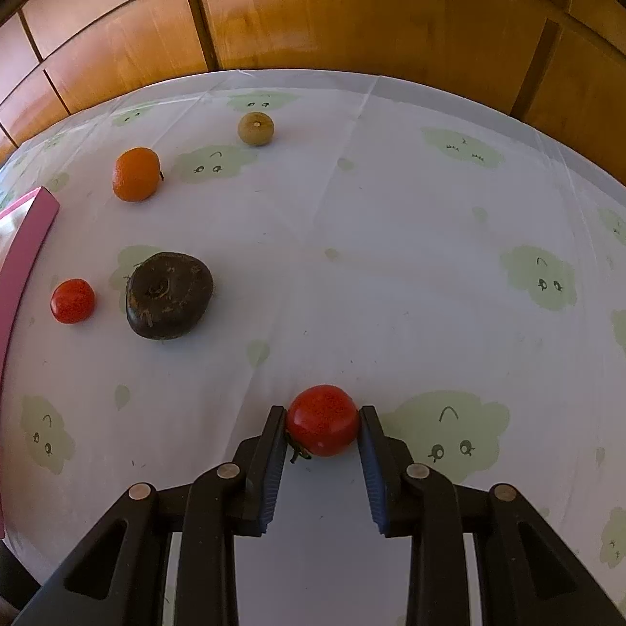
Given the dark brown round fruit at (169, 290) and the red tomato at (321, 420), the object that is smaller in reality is the red tomato.
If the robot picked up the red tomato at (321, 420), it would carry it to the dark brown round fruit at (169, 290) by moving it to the left in the frame.
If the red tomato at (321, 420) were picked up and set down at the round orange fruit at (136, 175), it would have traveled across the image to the left.
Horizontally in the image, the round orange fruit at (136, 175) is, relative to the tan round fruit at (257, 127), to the left.
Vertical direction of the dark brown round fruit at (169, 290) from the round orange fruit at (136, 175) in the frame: down
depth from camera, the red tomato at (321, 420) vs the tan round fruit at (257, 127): closer
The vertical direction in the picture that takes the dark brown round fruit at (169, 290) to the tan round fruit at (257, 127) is up.
